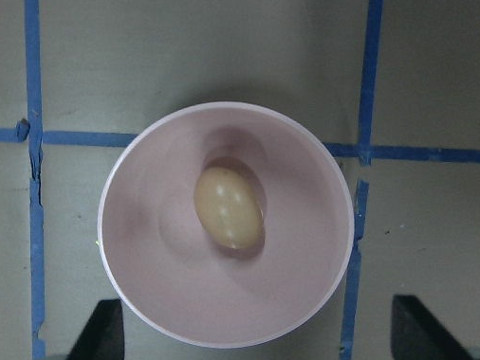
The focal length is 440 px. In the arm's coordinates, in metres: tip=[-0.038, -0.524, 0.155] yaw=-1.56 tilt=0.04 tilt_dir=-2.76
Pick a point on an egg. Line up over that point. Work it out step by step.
Egg: pixel (227, 206)
Where the gripper would land: (236, 214)
Offset right in the picture ≈ -0.006 m
Offset up in the picture ≈ 0.005 m
Picture right, in the arm's axes = (cos(yaw), sin(yaw)) = (cos(-1.56), sin(-1.56)) = (0.011, -1.000)
Picture up, in the arm's axes = (-sin(yaw), cos(yaw)) = (1.000, 0.011)
Move = offset right * picture right + offset up * picture up = -0.006 * (0.011, -1.000) + 0.005 * (1.000, 0.011) = (0.005, 0.006) m
New position = tip + move = (-0.038, -0.524) + (0.005, 0.006) = (-0.033, -0.518) m
Distance to move = sqrt(0.005^2 + 0.006^2) = 0.008 m
Lined up before the move (within 0.02 m)? 0.008 < 0.02, so yes
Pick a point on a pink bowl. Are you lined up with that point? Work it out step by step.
Pink bowl: pixel (208, 296)
Where the gripper would land: (236, 214)
Offset right in the picture ≈ -0.020 m
Offset up in the picture ≈ -0.061 m
Picture right, in the arm's axes = (cos(yaw), sin(yaw)) = (cos(-1.56), sin(-1.56)) = (0.011, -1.000)
Picture up, in the arm's axes = (-sin(yaw), cos(yaw)) = (1.000, 0.011)
Move = offset right * picture right + offset up * picture up = -0.020 * (0.011, -1.000) + (-0.061) * (1.000, 0.011) = (-0.061, 0.019) m
New position = tip + move = (-0.038, -0.524) + (-0.061, 0.019) = (-0.099, -0.505) m
Distance to move = sqrt((-0.061)^2 + 0.019^2) = 0.064 m
Lined up (within 0.02 m)? 0.064 >= 0.02, so no
